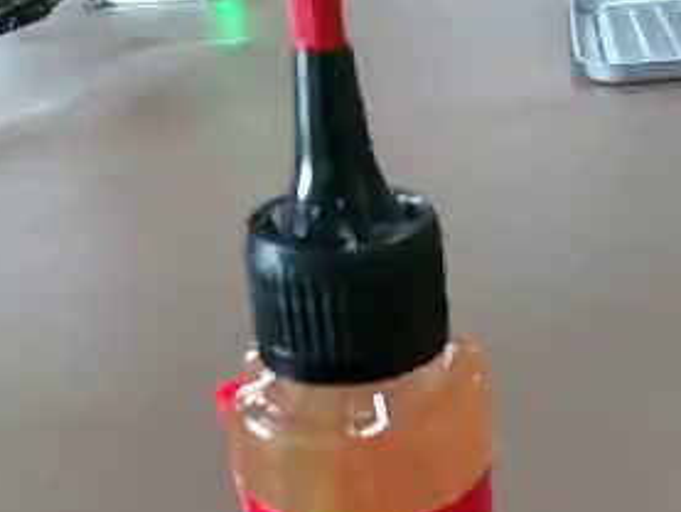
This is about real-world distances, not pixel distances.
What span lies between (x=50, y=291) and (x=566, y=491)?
234mm

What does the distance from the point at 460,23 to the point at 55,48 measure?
0.398m

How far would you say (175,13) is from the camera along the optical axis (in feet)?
3.445

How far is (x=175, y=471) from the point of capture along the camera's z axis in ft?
0.827

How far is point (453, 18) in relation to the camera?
2.606 feet

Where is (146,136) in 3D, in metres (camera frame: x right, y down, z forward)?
(-0.111, -0.069, 0.579)

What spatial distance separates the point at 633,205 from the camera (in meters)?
0.369

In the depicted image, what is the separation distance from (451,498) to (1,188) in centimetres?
46.1

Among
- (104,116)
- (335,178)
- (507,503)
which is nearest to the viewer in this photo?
(335,178)

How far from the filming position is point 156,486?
0.248 m

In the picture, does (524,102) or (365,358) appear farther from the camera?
(524,102)

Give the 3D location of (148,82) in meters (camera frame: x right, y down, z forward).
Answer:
(-0.136, -0.124, 0.721)

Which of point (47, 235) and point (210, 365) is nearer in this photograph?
point (210, 365)

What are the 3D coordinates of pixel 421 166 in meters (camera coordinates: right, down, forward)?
(0.039, -0.042, 0.450)

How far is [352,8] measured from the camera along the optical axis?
90.4 cm

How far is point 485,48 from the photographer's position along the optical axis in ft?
2.194

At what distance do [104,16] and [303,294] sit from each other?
3.498ft

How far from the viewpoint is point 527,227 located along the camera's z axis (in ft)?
1.197

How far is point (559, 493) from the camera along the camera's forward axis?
0.706ft

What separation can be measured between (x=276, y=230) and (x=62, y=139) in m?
0.524

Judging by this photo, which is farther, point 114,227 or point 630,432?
point 114,227

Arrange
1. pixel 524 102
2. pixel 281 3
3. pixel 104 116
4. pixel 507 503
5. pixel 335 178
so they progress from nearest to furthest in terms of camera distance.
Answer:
pixel 335 178 < pixel 507 503 < pixel 524 102 < pixel 104 116 < pixel 281 3

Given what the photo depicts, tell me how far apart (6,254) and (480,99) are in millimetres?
268
